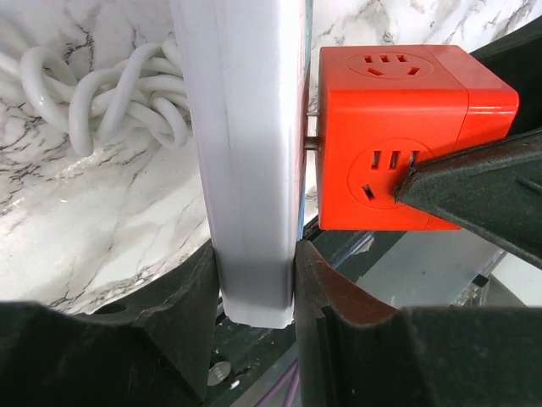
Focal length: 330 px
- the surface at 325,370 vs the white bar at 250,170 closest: The surface at 325,370.
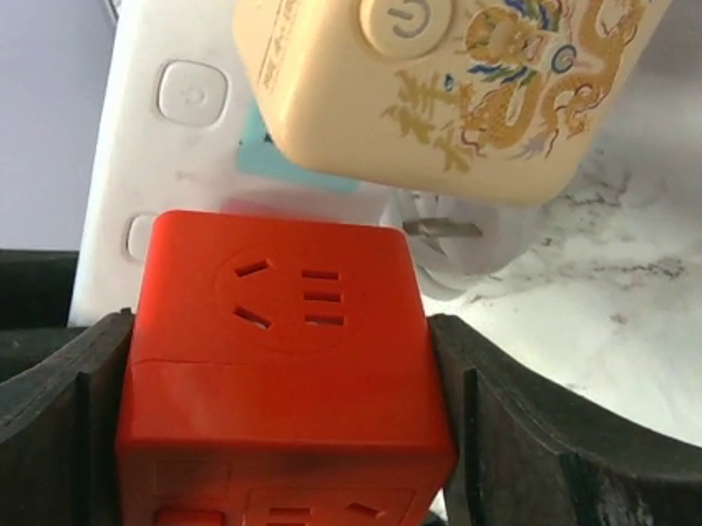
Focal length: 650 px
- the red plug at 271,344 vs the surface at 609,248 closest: The red plug at 271,344.
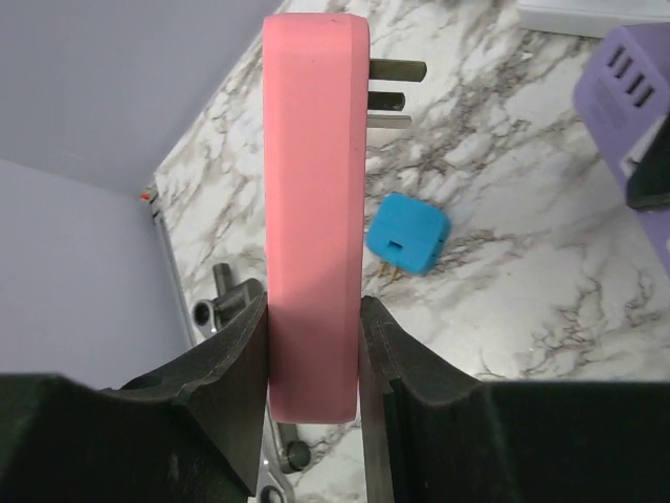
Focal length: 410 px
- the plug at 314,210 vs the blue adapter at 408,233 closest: The plug.
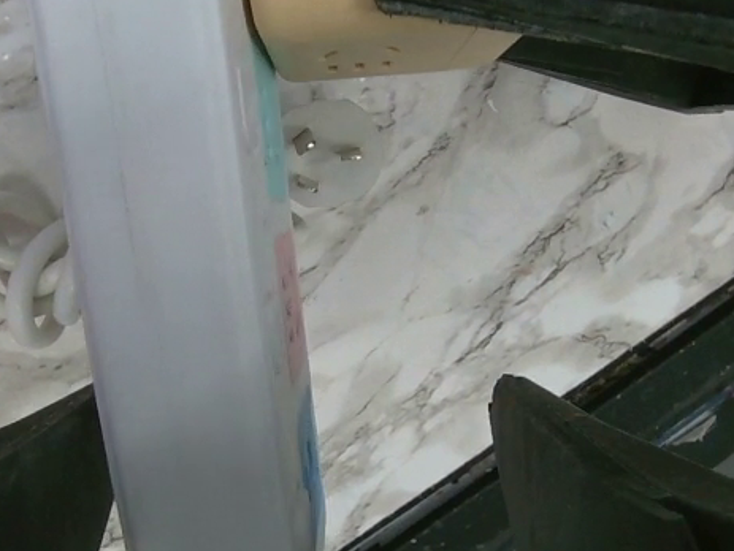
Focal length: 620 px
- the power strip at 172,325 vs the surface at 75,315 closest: The power strip at 172,325.
